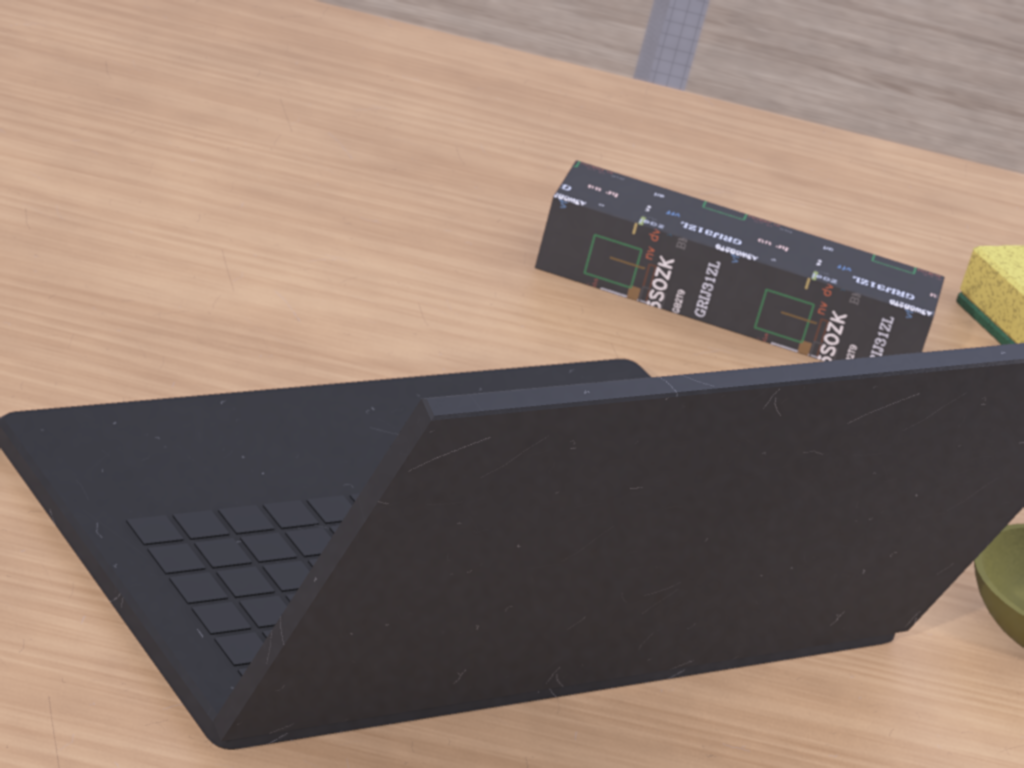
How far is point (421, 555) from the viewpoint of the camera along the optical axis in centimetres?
92.0

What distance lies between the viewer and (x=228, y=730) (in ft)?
3.196

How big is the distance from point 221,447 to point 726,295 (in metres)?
0.306

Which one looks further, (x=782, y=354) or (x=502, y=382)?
(x=782, y=354)

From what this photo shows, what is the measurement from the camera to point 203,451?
3.708ft

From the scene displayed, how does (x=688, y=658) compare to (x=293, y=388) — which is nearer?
(x=688, y=658)

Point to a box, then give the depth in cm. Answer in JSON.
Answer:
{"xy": [734, 269], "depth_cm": 134.0}

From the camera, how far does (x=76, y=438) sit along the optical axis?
3.665 feet

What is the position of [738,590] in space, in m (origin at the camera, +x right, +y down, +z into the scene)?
(0.081, 0.074, 1.043)

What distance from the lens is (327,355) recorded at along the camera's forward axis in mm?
1246

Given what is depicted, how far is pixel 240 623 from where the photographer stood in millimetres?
1032

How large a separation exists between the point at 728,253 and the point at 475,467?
1.556 feet

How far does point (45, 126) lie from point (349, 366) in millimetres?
234

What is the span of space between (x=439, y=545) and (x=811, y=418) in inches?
5.10

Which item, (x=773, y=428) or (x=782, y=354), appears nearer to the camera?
(x=773, y=428)

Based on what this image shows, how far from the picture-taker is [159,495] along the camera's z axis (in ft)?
3.593

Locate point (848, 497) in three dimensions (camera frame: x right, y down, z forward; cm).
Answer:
(11.7, 3.9, 101.2)

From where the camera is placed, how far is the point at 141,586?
1.040 m
